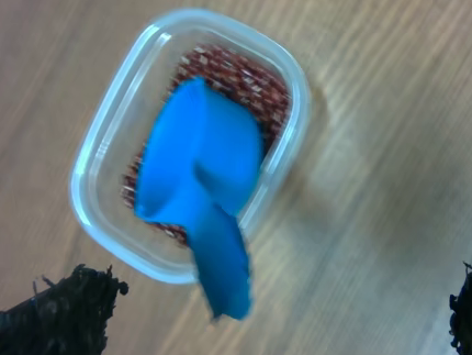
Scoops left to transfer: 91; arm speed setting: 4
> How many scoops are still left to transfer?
There are 91 scoops left to transfer.
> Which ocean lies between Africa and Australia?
The Indian Ocean
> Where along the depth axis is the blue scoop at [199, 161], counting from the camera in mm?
Roughly 187 mm.
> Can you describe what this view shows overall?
A clear plastic container holding small reddish-brown pieces that look like beans sits on a wooden surface. A blue scoop rests in it, with its handle sticking out over the rim. Dark parts of the gripper show at the lower left and right edges, and the picture is a bit blurry.
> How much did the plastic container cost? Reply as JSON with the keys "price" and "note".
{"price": null, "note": "The price can't be told from a photo."}
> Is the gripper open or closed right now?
The gripper looks open, with its dark fingers far apart at opposite sides of the view.
